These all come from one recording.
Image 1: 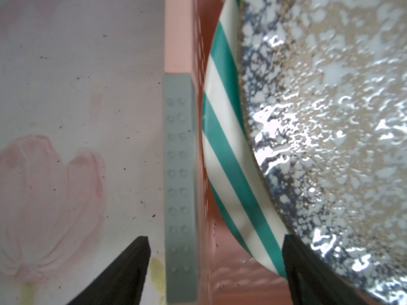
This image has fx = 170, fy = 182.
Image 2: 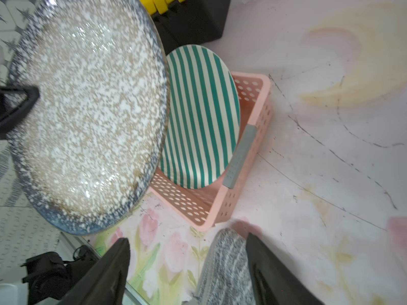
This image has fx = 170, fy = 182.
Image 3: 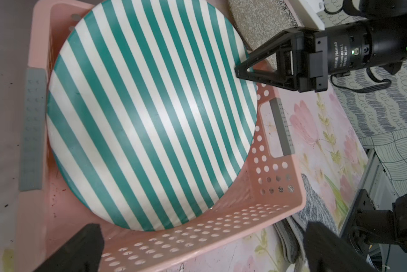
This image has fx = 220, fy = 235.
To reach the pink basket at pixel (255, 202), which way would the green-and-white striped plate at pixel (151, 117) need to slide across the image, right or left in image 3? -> Right.
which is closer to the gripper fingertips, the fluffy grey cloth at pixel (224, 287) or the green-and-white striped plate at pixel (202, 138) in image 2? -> The fluffy grey cloth.
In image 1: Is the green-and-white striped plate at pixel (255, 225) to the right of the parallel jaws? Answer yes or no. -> Yes.
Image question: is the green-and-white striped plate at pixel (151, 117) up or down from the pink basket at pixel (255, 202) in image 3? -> Up.
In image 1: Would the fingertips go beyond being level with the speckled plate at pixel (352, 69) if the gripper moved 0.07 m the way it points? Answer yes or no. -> Yes.
